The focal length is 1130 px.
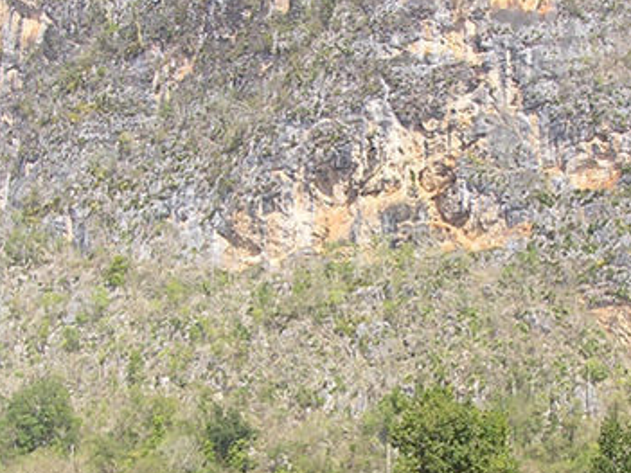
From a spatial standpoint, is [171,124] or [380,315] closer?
[380,315]

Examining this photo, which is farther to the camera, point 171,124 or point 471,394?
point 171,124

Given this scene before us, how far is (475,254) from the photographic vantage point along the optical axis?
6671 centimetres

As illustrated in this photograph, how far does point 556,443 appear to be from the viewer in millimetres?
55211

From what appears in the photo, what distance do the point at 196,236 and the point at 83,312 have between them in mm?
8521

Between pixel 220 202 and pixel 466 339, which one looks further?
pixel 220 202

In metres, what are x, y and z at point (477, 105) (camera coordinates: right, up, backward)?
(9.98, 8.08, -69.74)

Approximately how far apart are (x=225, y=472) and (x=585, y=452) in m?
18.9

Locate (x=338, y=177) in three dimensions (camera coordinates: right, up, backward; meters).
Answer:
(1.47, 3.68, -70.63)

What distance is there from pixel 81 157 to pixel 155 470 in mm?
32067

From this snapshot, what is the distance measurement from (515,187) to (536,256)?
4.83 meters

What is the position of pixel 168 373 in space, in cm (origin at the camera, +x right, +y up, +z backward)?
(-854, -794, -6587)

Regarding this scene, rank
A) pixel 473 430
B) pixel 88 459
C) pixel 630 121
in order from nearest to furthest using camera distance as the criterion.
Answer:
pixel 473 430 < pixel 88 459 < pixel 630 121

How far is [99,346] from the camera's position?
69208 mm

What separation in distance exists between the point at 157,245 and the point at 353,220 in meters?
13.0

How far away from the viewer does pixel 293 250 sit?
70298 mm

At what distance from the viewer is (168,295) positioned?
7010cm

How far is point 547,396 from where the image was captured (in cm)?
5802

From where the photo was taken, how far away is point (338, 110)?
71637 mm

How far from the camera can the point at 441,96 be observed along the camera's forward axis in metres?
70.0

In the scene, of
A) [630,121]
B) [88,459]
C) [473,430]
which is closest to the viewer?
[473,430]

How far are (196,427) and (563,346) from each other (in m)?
20.3

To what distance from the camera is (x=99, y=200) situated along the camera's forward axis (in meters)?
77.3
